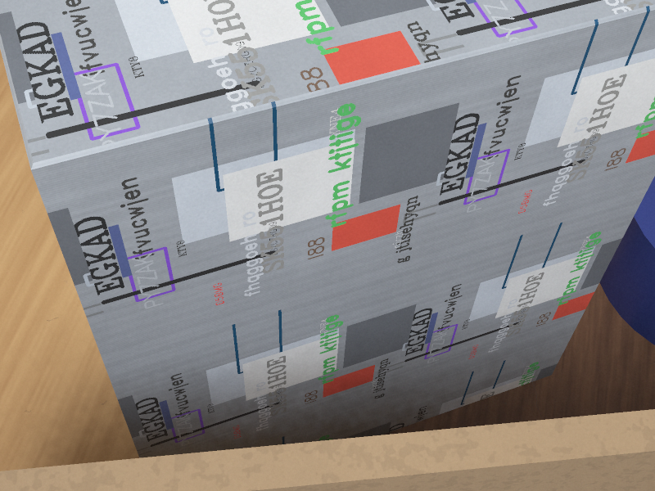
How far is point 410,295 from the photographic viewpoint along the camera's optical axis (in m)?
0.264

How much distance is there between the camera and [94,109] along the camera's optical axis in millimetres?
176

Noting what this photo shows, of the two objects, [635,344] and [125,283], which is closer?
[125,283]

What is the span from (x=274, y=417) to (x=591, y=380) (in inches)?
5.52

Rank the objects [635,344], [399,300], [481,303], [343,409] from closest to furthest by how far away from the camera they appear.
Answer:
[399,300] < [481,303] < [343,409] < [635,344]

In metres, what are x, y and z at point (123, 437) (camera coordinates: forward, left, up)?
(0.346, 0.078, -0.073)

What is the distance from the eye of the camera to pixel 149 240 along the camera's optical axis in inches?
7.79

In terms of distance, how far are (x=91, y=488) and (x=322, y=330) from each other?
110 millimetres

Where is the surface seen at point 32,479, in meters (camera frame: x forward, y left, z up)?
(0.161, 0.052, -0.042)

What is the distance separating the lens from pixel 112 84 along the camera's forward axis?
0.179m

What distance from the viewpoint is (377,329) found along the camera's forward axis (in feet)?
0.898

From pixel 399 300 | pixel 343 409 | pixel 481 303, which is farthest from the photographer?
pixel 343 409

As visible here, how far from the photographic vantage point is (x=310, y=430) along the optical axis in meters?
0.319

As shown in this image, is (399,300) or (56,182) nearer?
(56,182)

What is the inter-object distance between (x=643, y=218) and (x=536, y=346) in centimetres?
6.9

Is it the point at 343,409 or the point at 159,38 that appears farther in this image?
the point at 343,409

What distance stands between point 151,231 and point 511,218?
0.104 m

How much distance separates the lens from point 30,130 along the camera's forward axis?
0.172 metres

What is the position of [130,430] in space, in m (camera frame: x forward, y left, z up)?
(0.267, 0.058, -0.054)

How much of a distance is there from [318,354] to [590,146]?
0.100m

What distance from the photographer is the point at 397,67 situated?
184 mm

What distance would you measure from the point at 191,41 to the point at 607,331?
252 mm

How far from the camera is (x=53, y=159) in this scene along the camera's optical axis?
0.168 metres
